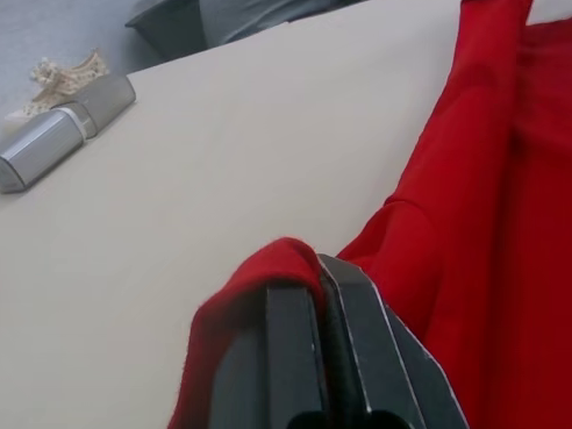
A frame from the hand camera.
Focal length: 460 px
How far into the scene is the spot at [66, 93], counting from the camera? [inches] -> 24.6 in
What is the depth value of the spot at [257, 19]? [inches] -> 37.1 in
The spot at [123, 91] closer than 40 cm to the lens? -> no
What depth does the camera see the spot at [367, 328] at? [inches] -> 2.6 in
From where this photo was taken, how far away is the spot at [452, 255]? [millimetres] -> 137 mm
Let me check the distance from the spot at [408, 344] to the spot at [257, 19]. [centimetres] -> 97.4 cm
